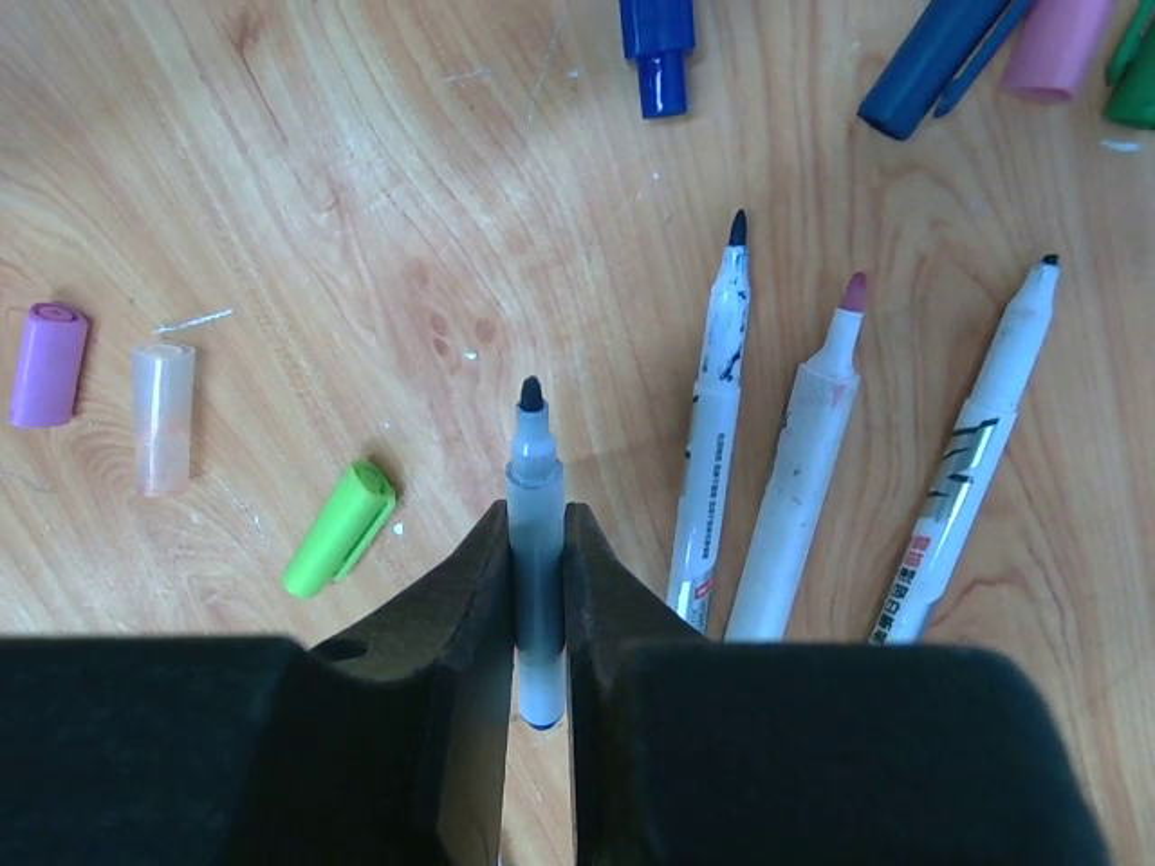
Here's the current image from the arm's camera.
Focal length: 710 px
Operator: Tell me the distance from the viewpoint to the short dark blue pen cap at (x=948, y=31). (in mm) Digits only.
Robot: 119
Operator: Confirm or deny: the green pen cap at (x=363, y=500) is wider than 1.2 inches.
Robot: no
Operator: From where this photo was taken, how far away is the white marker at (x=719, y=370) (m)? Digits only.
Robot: 0.15
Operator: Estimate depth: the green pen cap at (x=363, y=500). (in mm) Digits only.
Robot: 168
